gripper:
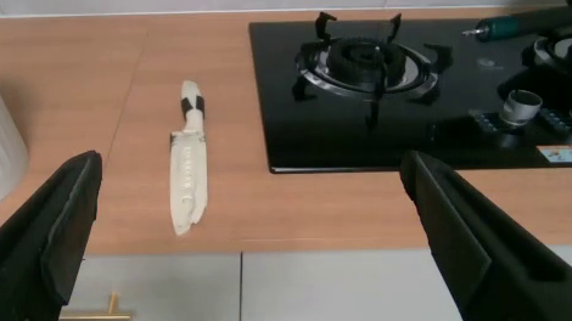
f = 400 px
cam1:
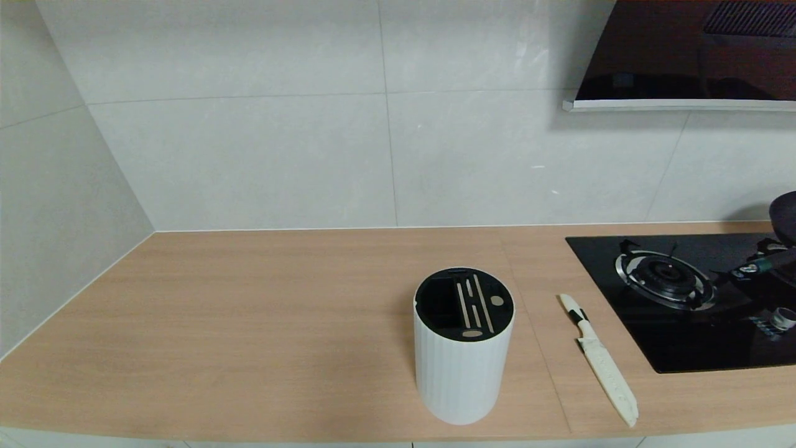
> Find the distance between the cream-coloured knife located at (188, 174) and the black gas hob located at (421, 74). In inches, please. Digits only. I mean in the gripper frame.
16.1
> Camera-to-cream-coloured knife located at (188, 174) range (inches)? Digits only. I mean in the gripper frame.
17.3
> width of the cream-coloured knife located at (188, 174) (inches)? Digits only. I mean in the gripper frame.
1.6
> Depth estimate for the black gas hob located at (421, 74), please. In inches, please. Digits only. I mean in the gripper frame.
24.0
